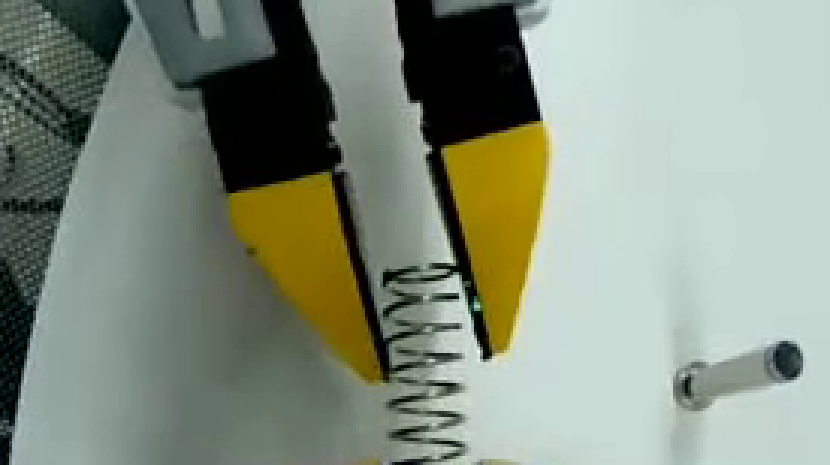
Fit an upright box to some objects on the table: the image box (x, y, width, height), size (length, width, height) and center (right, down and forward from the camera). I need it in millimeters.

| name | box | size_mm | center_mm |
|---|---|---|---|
| silver metal cylinder | [673, 341, 130, 70] | [12, 12, 58] | [93, 46, 171] |

